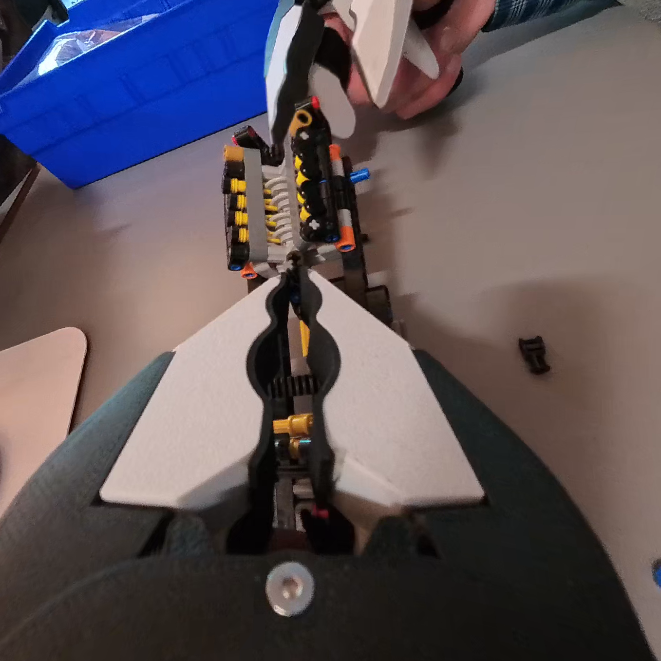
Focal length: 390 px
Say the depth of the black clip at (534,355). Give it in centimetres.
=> 17.3 centimetres
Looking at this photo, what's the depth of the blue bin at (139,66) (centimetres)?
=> 30.0 centimetres
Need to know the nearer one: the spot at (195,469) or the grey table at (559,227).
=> the spot at (195,469)
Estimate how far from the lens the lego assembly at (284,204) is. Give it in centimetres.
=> 16.5 centimetres
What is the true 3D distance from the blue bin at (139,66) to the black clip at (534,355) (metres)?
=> 0.355 metres
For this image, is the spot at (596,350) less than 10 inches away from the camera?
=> yep
